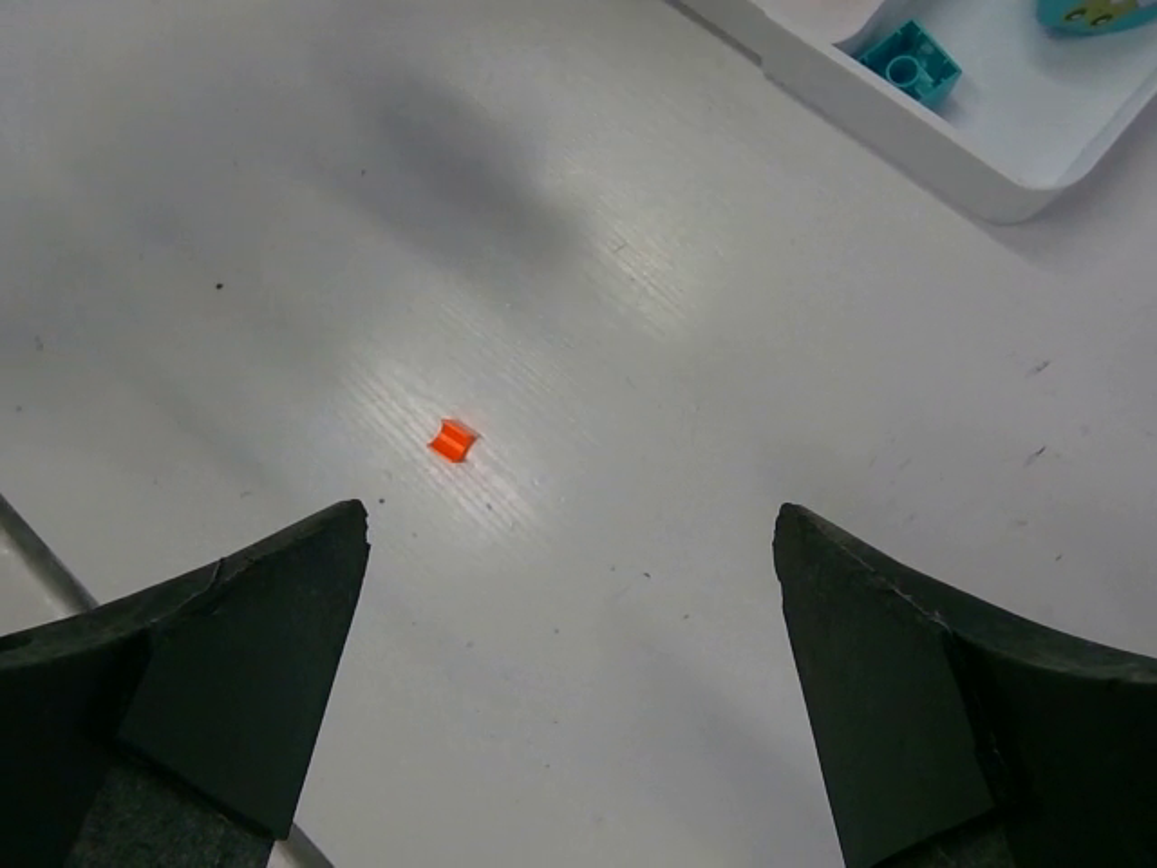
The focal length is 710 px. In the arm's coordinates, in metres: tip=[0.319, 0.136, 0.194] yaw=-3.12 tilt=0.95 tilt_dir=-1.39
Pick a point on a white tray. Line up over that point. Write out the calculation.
White tray: at (1038, 107)
Where the gripper would land: (671, 491)
Gap right in the image: about 0.158 m
Gap up in the image: about 0.162 m
Image right, in the arm's axes = (cos(yaw), sin(yaw)) = (cos(-3.12), sin(-3.12)) = (-1.000, -0.022)
Image up, in the arm's axes = (-sin(yaw), cos(yaw)) = (0.022, -1.000)
Move = gap right * image right + gap up * image up = 0.158 * (-1.000, -0.022) + 0.162 * (0.022, -1.000) = (-0.154, -0.165) m
Goal = tip + move = (0.319, 0.136) + (-0.154, -0.165) = (0.165, -0.029) m
Distance to move = sqrt((-0.154)^2 + (-0.165)^2) = 0.226 m
Lined up to begin with (within 0.02 m)? 0.226 >= 0.02, so no
